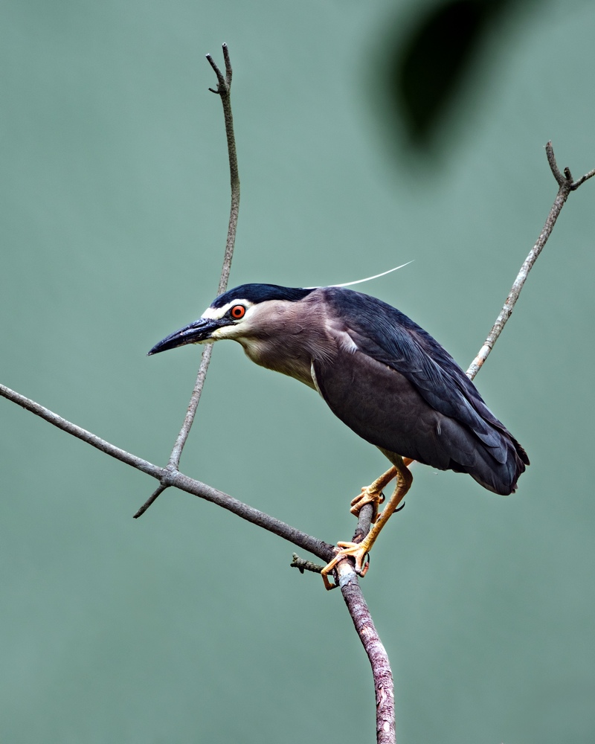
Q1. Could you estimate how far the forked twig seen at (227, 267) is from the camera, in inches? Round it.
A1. 50 inches

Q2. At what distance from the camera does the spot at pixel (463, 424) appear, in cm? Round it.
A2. 117 centimetres

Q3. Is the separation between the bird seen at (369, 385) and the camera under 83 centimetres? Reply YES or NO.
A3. NO

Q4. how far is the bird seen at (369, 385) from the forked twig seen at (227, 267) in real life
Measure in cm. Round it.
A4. 23 centimetres

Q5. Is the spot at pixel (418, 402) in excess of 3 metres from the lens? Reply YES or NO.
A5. NO

